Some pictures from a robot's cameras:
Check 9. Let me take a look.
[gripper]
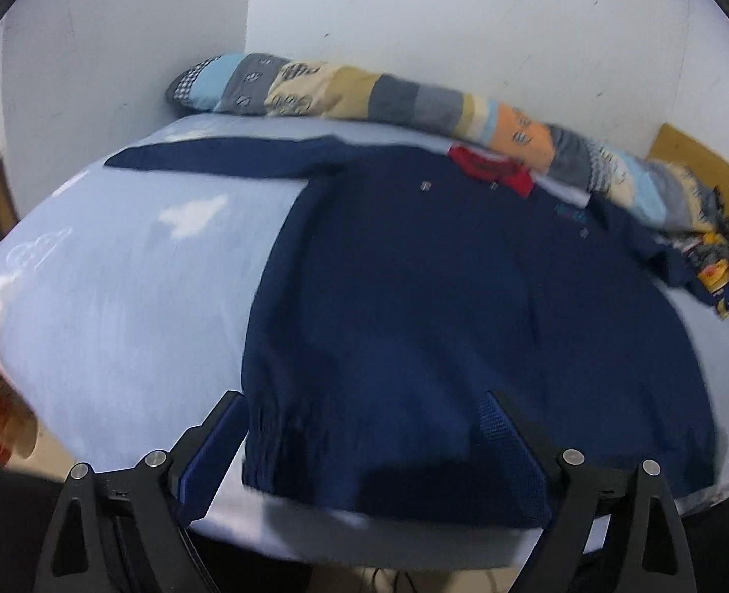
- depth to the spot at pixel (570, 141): 29 inches
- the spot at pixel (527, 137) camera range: 29 inches
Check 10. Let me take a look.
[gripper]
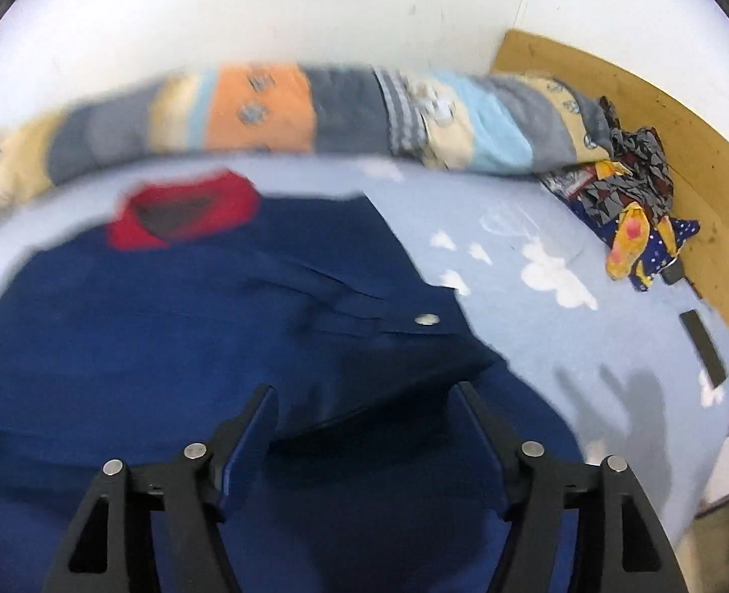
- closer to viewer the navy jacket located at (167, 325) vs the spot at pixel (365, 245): the navy jacket located at (167, 325)
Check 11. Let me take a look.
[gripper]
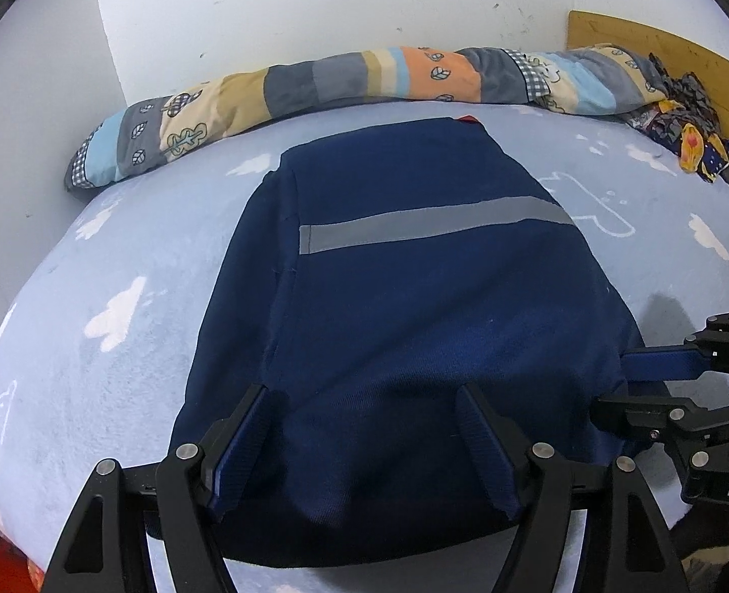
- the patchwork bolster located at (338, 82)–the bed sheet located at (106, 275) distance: 23 inches
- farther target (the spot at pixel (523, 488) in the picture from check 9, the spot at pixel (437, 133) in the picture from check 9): the spot at pixel (437, 133) in the picture from check 9
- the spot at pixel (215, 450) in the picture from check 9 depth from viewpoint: 3 inches
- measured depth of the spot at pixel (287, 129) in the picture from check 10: 17 inches
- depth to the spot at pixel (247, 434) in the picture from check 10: 3 inches
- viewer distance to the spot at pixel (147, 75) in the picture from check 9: 19 inches
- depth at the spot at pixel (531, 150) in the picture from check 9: 29 inches
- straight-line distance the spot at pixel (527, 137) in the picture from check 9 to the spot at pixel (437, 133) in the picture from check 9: 11 inches
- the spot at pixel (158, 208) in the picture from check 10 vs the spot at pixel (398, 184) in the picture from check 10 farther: the spot at pixel (398, 184) in the picture from check 10
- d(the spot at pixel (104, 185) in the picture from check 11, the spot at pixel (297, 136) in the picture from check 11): 24 inches
